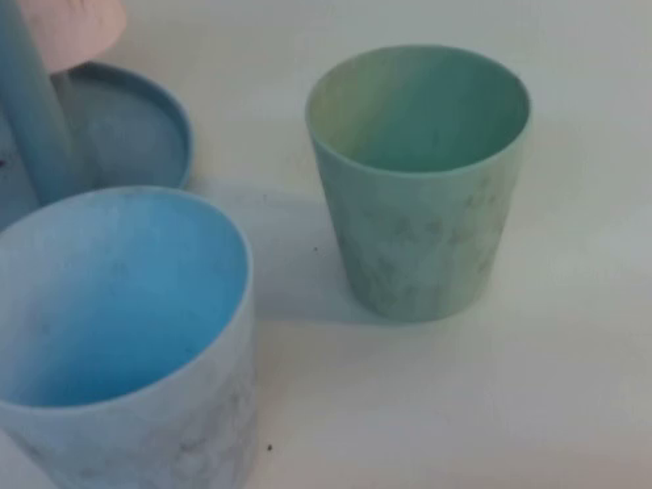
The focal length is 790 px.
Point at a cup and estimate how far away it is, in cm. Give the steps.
Location: (418, 126)
Edges: (402, 46), (465, 305)
Apparent size = sqrt((465 - 402)^2 + (305 - 46)^2) = 267 px
Real size: about 10.5 cm
Depth = focal length * real size / apparent size = 790 * 10.5 / 267 = 31.1 cm
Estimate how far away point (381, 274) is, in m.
0.298
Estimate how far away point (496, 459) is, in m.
0.280
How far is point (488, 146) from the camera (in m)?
0.312
